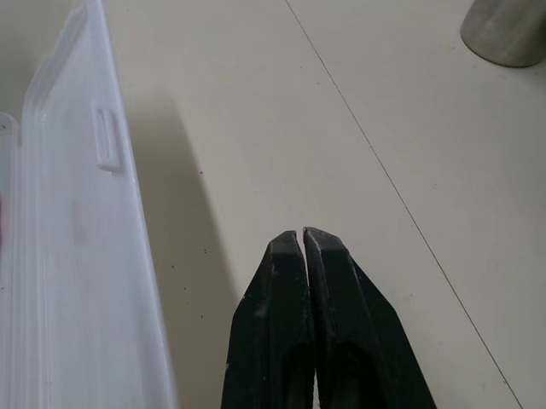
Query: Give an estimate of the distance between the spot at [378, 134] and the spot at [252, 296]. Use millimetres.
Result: 194 mm
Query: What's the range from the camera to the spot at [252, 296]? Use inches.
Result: 2.7 in
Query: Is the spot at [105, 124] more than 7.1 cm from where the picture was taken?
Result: yes
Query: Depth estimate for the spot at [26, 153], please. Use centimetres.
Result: 19.6 cm
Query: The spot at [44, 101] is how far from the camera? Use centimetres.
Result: 20.2 cm
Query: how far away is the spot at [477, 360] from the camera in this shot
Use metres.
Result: 0.165 m
